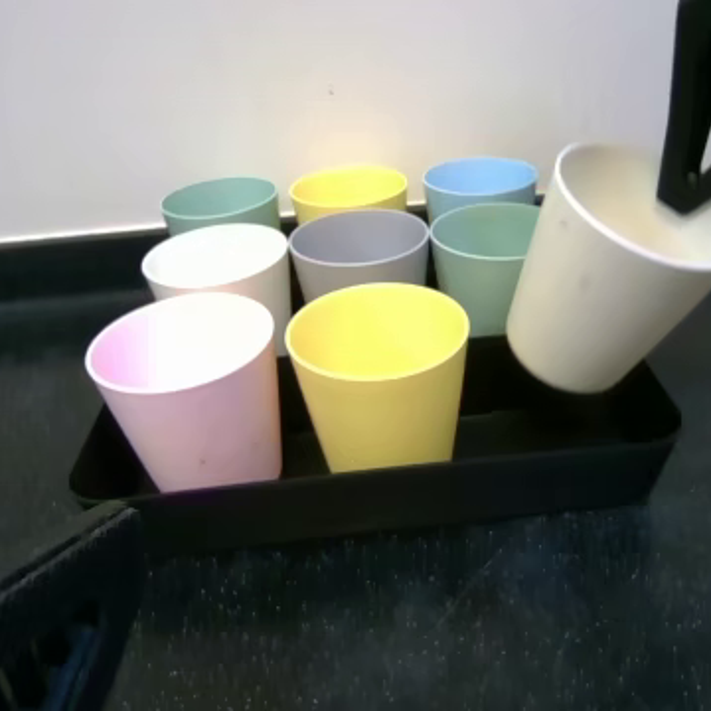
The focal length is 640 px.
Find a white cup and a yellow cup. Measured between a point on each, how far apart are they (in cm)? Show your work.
White cup: pixel (629, 259), depth ≈ 21.5 cm
Yellow cup: pixel (378, 334), depth ≈ 29.5 cm
Gap across the image ≈ 9.2 cm
Depth gap = 29.5 - 21.5 = 8.0 cm
Total distance = sqrt(gap across the image^2 + depth gap^2) = sqrt(9.2^2 + 8.0^2) = 12.2 cm
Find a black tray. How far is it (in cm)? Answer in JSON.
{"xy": [589, 467], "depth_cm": 27.1}
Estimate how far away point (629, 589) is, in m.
0.256
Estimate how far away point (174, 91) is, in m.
0.426
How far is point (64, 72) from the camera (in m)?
0.413
